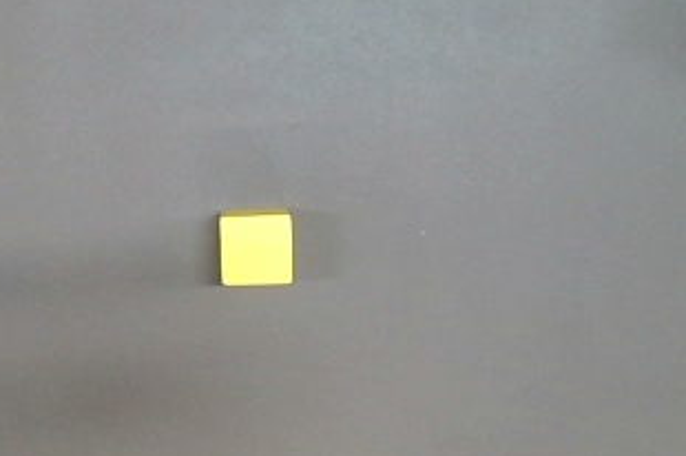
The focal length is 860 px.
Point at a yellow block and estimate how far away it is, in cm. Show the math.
Pixel: (253, 235)
Opposite edges: (254, 212), (257, 285)
Apparent span = sqrt((257 - 254)^2 + (285 - 212)^2) = 73 px
Physical span ≈ 5.2 cm
Depth = focal length * physical span / apparent span = 860 * 5.2 / 73 = 61.3 cm
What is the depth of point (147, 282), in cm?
66.7
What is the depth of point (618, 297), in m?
0.659
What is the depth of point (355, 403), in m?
0.678
